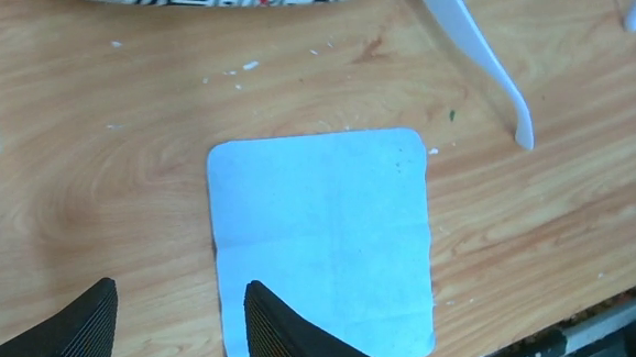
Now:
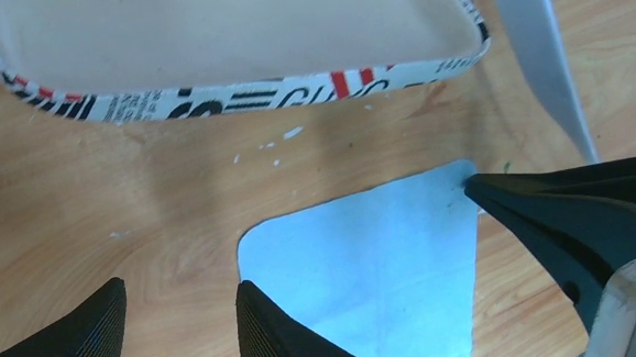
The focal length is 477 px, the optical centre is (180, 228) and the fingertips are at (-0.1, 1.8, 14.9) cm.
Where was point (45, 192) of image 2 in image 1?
[64, 89]
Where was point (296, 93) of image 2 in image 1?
out of view
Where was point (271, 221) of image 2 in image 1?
[234, 142]
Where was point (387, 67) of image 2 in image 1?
out of view
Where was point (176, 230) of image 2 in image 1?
[158, 129]
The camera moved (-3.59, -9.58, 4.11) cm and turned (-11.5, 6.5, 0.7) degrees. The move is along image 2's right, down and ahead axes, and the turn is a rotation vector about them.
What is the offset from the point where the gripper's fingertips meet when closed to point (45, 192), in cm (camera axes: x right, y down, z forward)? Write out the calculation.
Same point in image 1: (64, 89)
Lens distortion: small
Without the rotation = (64, 89) rotated by (11.5, -6.5, -0.7) degrees = (-11, -29)
Parallax in y = -29 − 192 = -221 px
Pixels from centre = -29 − 228 = -257 px
Depth = (focal length × move down − pixels from centre × move ahead) / parallax = (477 × (-9.58) − (-257) × 4.11) / (-221) = (-4569.66 − (-1056.27)) / (-221) = -3513.39 / (-221) = 15.9 cm
Right of the camera = (x − centre x) × depth / focal length = (45 − 180) × 15.9 / 477 = -4.5 cm
Down from the camera = (y − centre y) × depth / focal length = (192 − 228) × 15.9 / 477 = -1.2 cm
From the fingertips = (right, down, depth) − fingertips = (-4.5, -1.2, 15.9) − (-0.1, 1.8, 14.9) = (-4.4, -3.0, 1.0) cm
Between the fingers? no
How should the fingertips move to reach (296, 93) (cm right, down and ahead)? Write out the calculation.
Same point in image 1: out of view, so can't triangulate
Estimated depth ≈ 13.0 cm
Right of the camera = (x − centre x) × depth / focal length = (296 − 180) × 13.0 / 477 = 3.2 cm
Down from the camera = (y − centre y) × depth / focal length = (93 − 228) × 13.0 / 477 = -3.7 cm
From the fingertips = (right, down, depth) − fingertips = (3.2, -3.7, 13.0) − (-0.1, 1.8, 14.9) = (3.3, -5.5, -1.9) cm
Between the fingers? no
